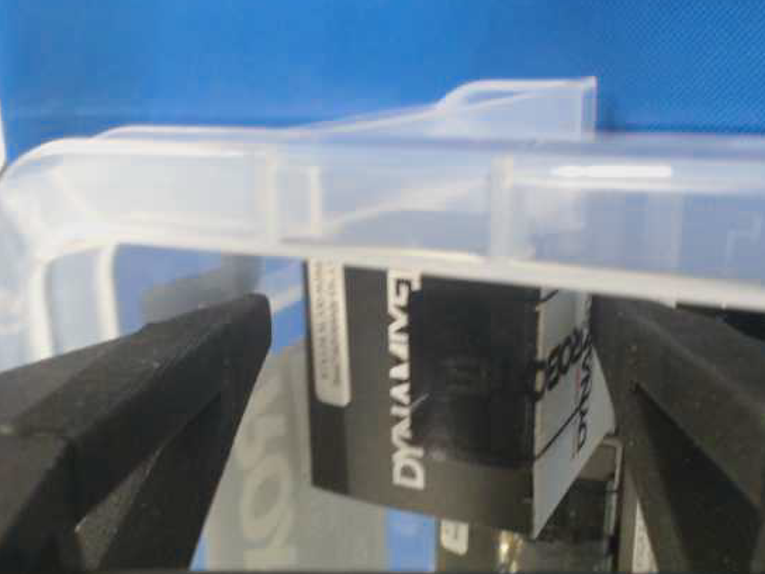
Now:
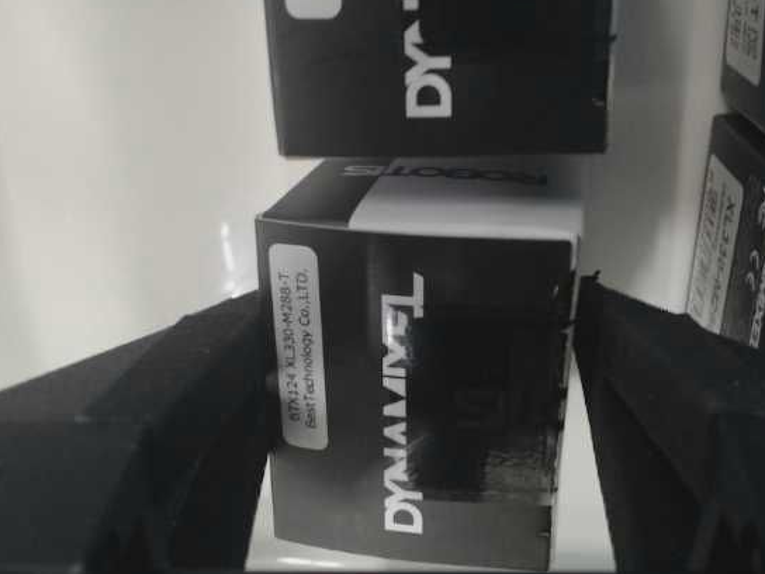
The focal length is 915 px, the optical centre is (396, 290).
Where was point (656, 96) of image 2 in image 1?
out of view
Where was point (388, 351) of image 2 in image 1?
moved
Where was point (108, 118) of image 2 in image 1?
out of view
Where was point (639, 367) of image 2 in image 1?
on the gripper
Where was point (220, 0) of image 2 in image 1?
out of view
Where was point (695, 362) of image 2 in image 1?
on the gripper
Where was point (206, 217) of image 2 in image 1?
out of view
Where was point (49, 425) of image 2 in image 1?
on the gripper
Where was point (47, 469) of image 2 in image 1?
on the gripper
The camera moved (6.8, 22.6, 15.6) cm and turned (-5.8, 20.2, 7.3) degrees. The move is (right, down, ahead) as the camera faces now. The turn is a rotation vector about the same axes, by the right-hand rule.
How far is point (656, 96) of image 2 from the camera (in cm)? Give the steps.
In image 1: out of view, so can't triangulate
Estimated depth ≈ 16.7 cm
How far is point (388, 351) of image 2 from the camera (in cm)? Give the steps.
In image 1: it moved, so can't triangulate
Estimated depth ≈ 13.4 cm
